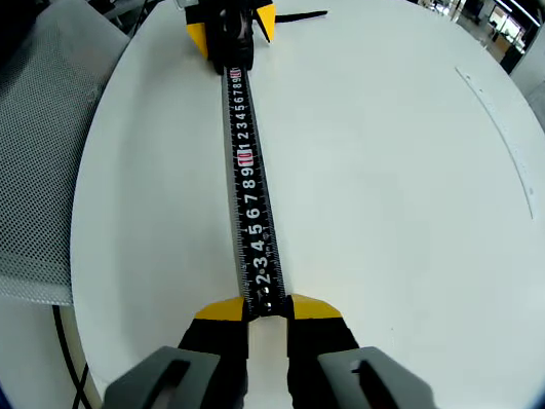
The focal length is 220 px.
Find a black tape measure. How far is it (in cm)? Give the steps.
Pixel: (256, 239)
Edge pixels: (233, 194), (267, 188)
Size in pixels = sqrt((267 - 233)**2 + (194 - 188)**2) = 35 px
Physical size ~ 2.2 cm
Distance = focal length * physical size / size in pixels = 220 * 2.2 / 35 = 13.8 cm
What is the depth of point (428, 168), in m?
0.159
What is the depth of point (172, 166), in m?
0.161
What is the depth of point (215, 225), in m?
0.144
